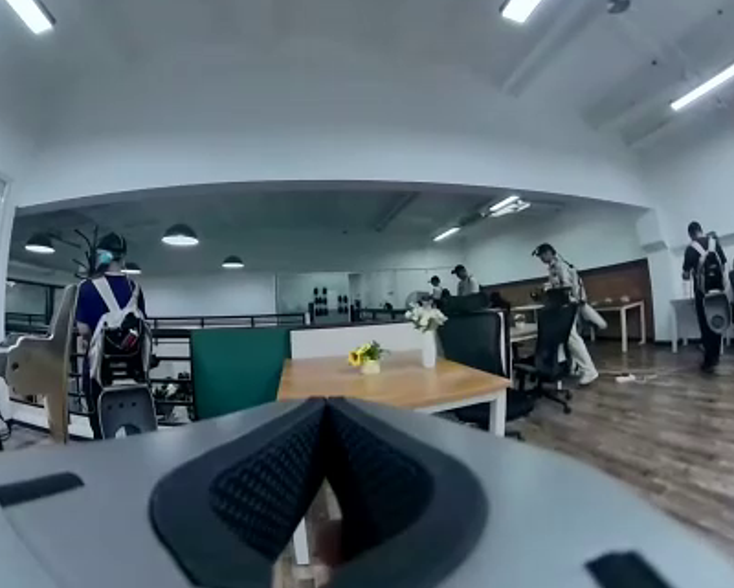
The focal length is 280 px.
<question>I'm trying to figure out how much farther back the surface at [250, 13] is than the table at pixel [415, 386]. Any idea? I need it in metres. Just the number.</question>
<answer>0.44</answer>
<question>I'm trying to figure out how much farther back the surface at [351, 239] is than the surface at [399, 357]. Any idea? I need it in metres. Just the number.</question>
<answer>4.75</answer>
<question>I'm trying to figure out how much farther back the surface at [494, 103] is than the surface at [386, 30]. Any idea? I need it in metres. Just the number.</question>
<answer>0.53</answer>
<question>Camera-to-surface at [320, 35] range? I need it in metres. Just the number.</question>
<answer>2.07</answer>
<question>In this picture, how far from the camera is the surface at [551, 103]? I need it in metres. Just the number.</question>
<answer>2.82</answer>
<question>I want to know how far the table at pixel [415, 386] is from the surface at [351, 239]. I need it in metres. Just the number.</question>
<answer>5.69</answer>
